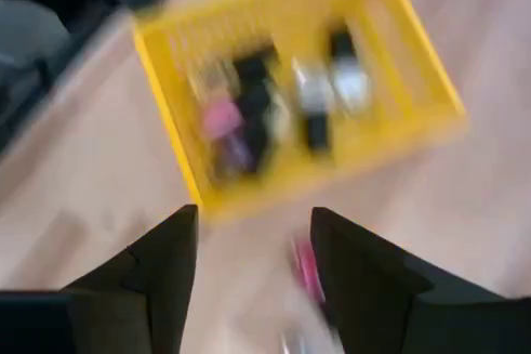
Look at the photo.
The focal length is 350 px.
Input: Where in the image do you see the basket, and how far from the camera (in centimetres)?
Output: (416, 62), 19.6 cm
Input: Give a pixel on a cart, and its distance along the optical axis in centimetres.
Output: The camera can't see the cart from here.
